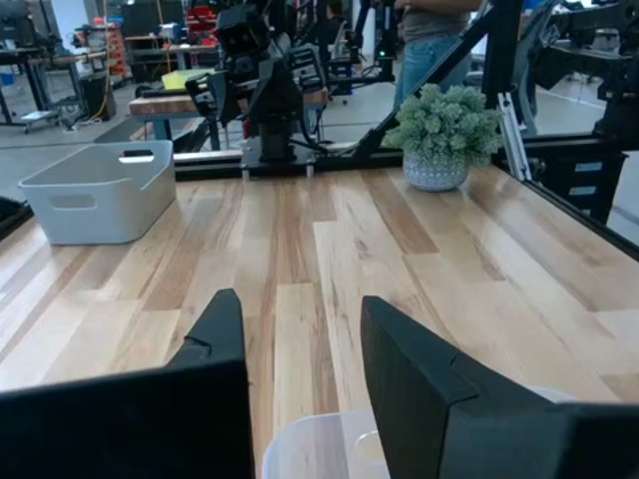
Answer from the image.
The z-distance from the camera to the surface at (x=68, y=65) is 404 cm.
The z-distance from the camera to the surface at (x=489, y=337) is 34 cm.
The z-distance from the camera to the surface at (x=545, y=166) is 77 cm.
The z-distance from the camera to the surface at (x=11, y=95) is 430 cm.
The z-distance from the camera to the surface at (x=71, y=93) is 434 cm.
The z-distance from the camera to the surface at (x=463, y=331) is 35 cm.
